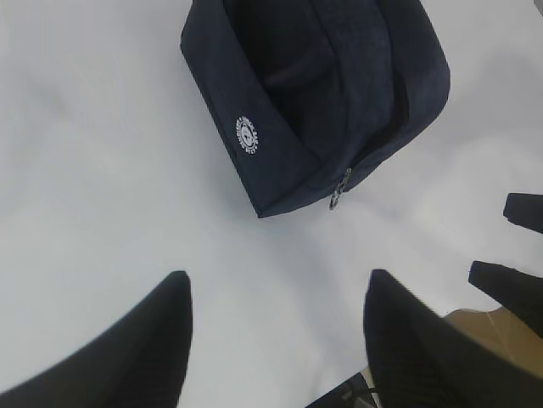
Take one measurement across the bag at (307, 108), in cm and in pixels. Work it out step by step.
Real size ≈ 21.6 cm
Edges: (209, 108), (441, 108)
Size in pixels = 441 - 209 = 232 px
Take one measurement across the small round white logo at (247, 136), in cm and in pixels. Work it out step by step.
Real size ≈ 3.3 cm
Edges: (238, 118), (255, 151)
Size in pixels = √((255 - 238)² + (151 - 118)²) = 37 px
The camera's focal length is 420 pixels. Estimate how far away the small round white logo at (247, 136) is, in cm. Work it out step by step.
Depth = focal length × real size / size in pixels = 420 × 3.3 / 37 = 37.5 cm
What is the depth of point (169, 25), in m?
0.454
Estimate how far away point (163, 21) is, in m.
0.454
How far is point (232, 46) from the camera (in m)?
0.333
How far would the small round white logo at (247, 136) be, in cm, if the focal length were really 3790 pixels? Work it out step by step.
Depth = focal length × real size / size in pixels = 3790 × 3.3 / 37 = 338.0 cm
